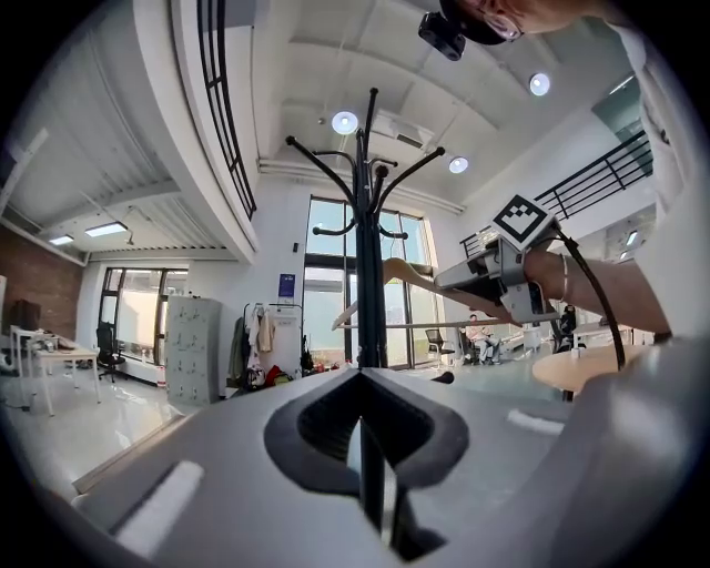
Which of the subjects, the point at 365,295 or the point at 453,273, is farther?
the point at 365,295

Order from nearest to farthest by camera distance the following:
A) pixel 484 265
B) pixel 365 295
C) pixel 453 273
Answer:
pixel 484 265, pixel 453 273, pixel 365 295

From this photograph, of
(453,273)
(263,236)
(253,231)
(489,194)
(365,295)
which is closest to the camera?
(453,273)

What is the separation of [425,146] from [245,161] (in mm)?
4128

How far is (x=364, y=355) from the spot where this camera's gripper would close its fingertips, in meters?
0.189

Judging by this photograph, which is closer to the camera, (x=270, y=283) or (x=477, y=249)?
(x=270, y=283)

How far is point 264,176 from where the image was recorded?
3305mm

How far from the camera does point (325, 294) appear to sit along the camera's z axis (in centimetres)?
339.6

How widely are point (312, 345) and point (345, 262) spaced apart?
1.873 meters

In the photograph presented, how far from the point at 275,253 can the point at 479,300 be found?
335.1 cm

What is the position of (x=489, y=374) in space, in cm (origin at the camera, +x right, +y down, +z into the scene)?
(248.3, 170.8, 241.3)

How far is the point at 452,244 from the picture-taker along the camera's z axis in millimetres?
4374

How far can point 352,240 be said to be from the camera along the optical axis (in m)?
3.874

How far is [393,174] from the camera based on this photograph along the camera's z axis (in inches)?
156.60

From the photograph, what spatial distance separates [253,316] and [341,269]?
1.987m

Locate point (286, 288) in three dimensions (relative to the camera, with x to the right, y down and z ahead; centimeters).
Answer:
(-128.1, 10.3, 291.9)

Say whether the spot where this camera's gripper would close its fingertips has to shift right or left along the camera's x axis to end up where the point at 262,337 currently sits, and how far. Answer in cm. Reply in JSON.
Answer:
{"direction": "left", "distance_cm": 147.1}

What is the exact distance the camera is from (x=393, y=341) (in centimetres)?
369.1

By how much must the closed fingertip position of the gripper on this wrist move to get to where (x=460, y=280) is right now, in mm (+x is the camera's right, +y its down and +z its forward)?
(140, -58, 107)

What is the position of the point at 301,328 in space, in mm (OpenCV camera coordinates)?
(-987, 809, 2823)

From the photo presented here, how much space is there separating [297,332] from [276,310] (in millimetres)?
540

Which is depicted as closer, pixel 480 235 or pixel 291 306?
pixel 291 306

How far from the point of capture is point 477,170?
11.772ft

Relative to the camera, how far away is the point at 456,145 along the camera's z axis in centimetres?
323.5

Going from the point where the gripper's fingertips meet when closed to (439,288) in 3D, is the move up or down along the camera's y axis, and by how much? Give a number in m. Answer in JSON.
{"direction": "up", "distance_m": 0.044}

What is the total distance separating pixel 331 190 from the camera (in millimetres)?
3807

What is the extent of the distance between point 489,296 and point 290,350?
300.7 cm
